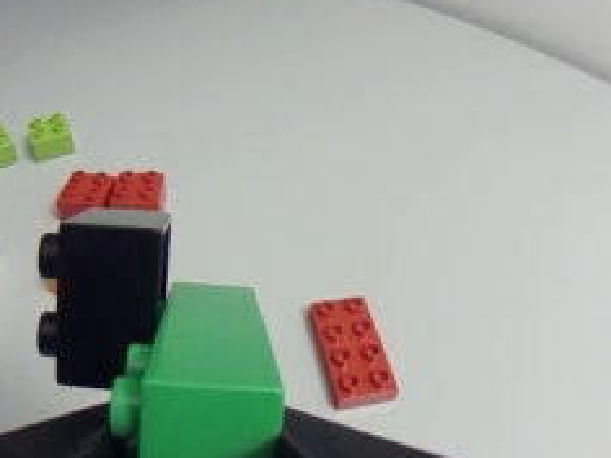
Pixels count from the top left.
In three-dimensional space, how far apart are the green brick located at (208, 430) and the black brick located at (104, 301)? Round it.
Answer: 4 centimetres
Pixel (314, 329) farther than the green brick located at (208, 430) by? Round it.
Answer: 24 centimetres
Pixel (156, 265) and pixel (229, 392): which of them is farther from the lens?
Answer: pixel (156, 265)
I'd like to know the distance between pixel (415, 291) and pixel (97, 386). Round it.
Answer: 26 centimetres
